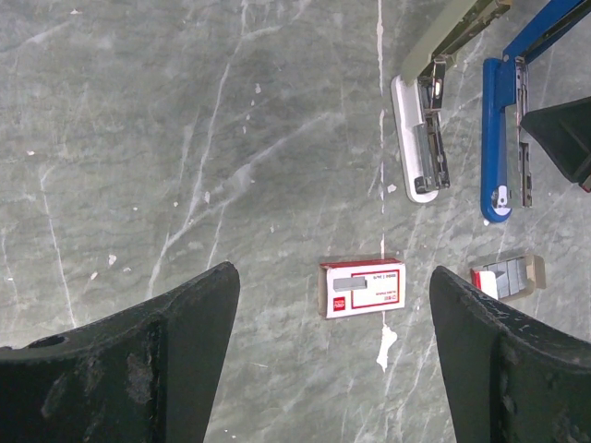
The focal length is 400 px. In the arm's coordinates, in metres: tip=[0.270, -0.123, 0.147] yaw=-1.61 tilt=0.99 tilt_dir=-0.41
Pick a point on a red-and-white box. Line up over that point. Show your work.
Red-and-white box: at (359, 285)
Spot straight below the gripper: (242, 249)
Offset right in the image ≈ 0.084 m
Offset up in the image ≈ -0.028 m
Image right, in the arm's axes = (cos(yaw), sin(yaw)) = (cos(-1.61), sin(-1.61)) = (-0.039, -0.999)
Image up, in the arm's axes = (-sin(yaw), cos(yaw)) = (0.999, -0.039)
Move = offset right × image right + offset up × image up = 0.084 × (-0.039, -0.999) + (-0.028) × (0.999, -0.039) = (-0.031, -0.083) m
New position = tip + move = (0.270, -0.123) + (-0.031, -0.083) = (0.239, -0.206) m
Distance to move = √((-0.031)² + (-0.083)²) = 0.089 m
Lined up already (within 0.02 m)? 0.089 ≥ 0.02, so no
